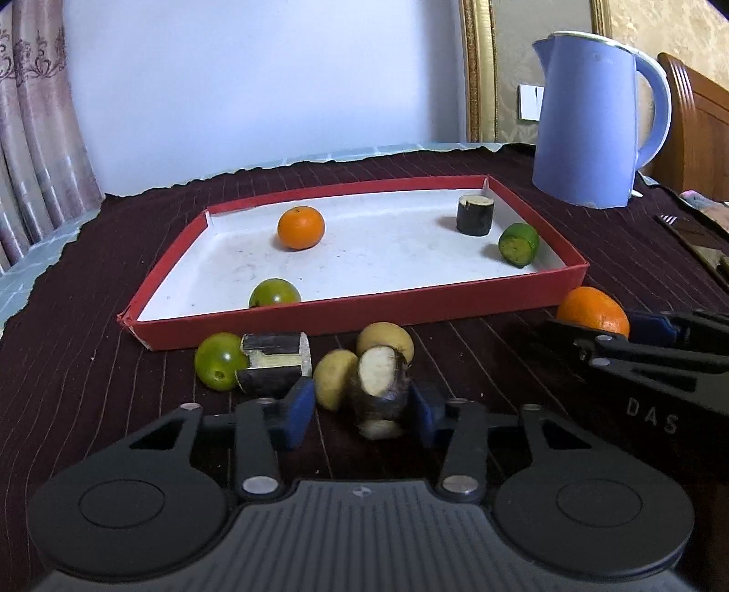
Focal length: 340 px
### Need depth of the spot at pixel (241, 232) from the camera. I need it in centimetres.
approximately 34.5 centimetres

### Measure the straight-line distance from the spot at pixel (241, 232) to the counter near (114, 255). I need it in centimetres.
approximately 19.9 centimetres

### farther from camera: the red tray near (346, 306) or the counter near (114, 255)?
the counter

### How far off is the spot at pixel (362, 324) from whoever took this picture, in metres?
approximately 0.205 metres

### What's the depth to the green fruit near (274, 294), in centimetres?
approximately 20.0 centimetres

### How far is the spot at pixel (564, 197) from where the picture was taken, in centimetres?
approximately 36.3 centimetres

